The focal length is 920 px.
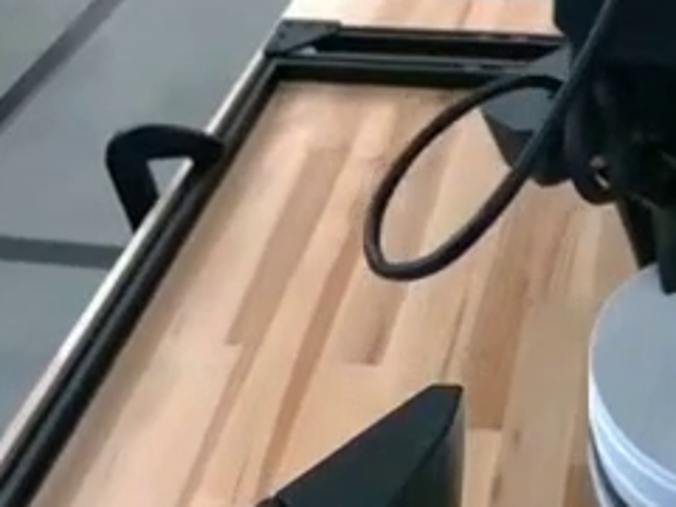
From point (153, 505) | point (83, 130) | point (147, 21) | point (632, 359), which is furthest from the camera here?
point (147, 21)

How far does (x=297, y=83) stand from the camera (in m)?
0.878

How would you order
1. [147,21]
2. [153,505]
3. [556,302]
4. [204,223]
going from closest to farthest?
[153,505] < [556,302] < [204,223] < [147,21]

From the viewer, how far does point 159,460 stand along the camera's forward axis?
23.25 inches

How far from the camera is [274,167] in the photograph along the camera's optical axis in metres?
0.788

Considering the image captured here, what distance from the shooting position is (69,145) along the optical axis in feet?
7.681

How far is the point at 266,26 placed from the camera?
103.31 inches

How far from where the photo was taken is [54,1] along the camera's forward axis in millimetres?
2874

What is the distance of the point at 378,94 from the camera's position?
847 millimetres

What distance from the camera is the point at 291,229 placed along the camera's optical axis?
72.7 cm

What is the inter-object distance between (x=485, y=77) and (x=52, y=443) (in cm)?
45.8

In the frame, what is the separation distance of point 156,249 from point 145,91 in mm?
1829

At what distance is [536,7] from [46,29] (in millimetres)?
2134

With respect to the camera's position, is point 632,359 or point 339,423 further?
point 339,423

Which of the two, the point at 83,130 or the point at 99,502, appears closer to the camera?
the point at 99,502

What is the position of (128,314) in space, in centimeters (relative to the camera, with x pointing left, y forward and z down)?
(13.9, 67.8, 4.2)

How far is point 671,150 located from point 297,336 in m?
0.341

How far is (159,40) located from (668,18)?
7.933 ft

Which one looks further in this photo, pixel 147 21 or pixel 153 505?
pixel 147 21

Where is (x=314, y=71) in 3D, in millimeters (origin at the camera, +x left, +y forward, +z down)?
(17, 874, -167)

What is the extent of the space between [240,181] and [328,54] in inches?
6.91

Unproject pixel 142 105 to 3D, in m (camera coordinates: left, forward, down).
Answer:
(0.460, 2.420, -0.362)

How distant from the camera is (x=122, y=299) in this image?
0.686 metres
